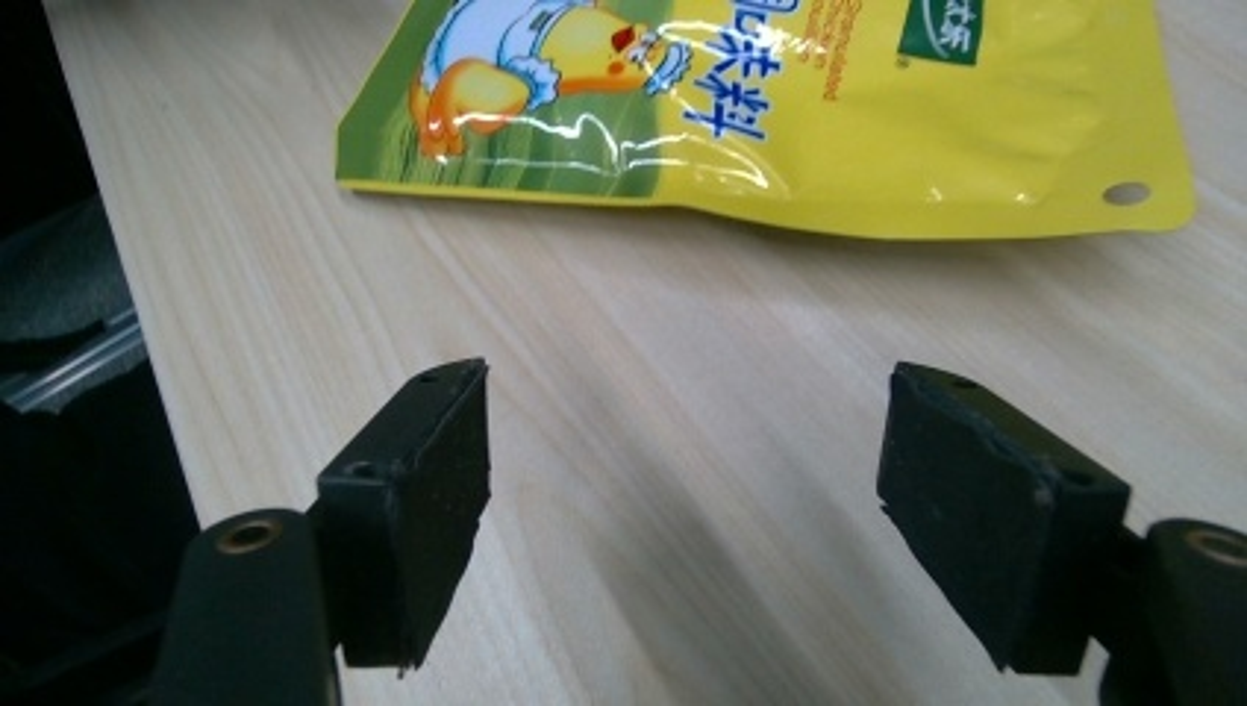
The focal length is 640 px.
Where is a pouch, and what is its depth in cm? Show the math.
Pixel: (780, 110)
Edges: (342, 120), (1177, 120)
Size in pixels = 1177 − 342 = 835 px
Physical size ≈ 21.1 cm
Distance from the camera = focal length × physical size / size in pixels = 640 × 21.1 / 835 = 16.2 cm
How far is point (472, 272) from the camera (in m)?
0.17
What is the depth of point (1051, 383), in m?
0.13
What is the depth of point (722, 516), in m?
0.13
